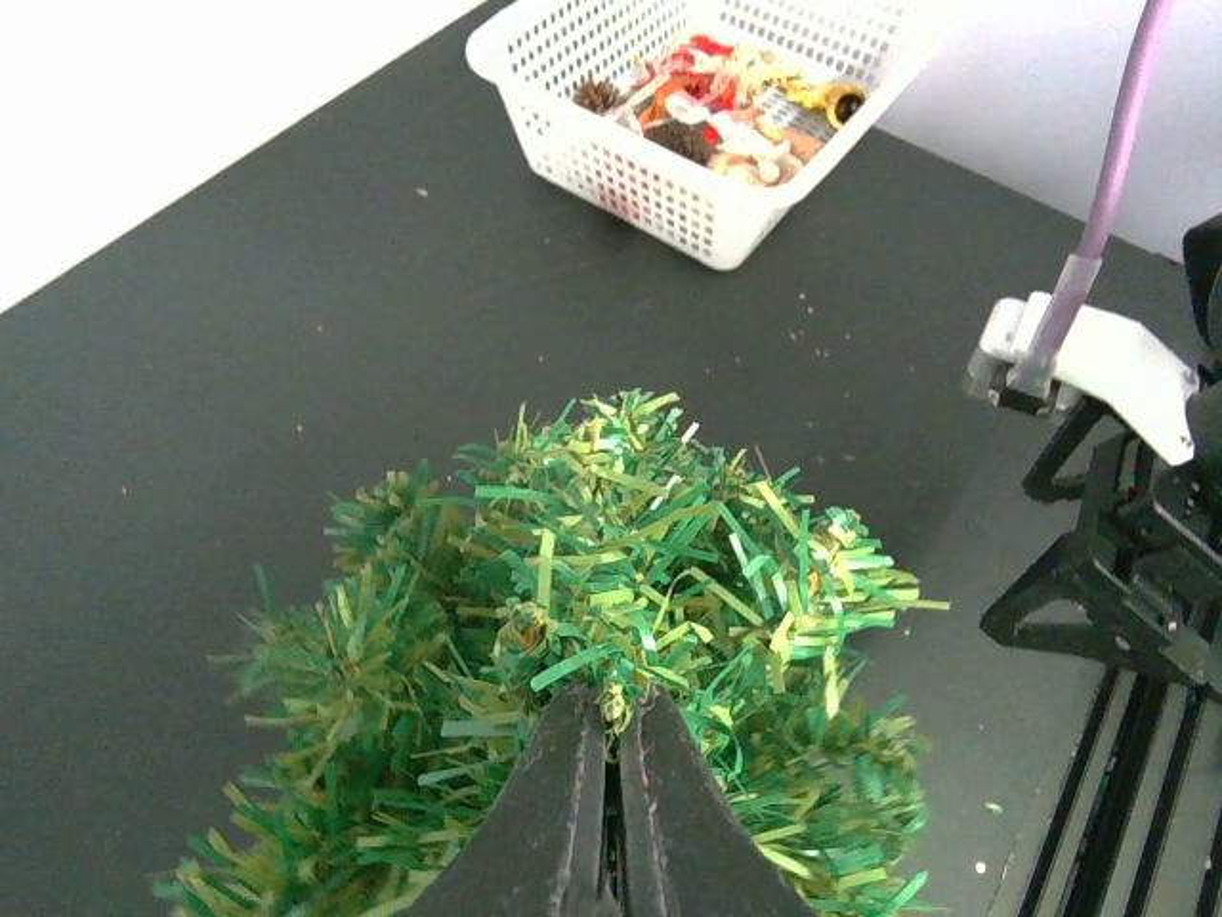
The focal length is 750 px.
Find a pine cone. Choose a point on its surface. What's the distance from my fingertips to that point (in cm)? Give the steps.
Where the fingertips would meet: pixel (618, 722), depth ≈ 9.6 cm
Pine cone: pixel (680, 134), depth ≈ 58.9 cm
Forward = object depth - fingertip depth = 58.9 - 9.6 = 49.3 cm
Right of the fingertips ≈ 5.2 cm
Down from the fingertips ≈ -29.2 cm
Distance = sqrt(forward^2 + right^2 + down^2) = sqrt(49.3^2 + 5.2^2 + (-29.2)^2) = 57.5 cm
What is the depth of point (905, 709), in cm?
40.7
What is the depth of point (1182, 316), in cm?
57.2
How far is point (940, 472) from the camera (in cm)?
48.4
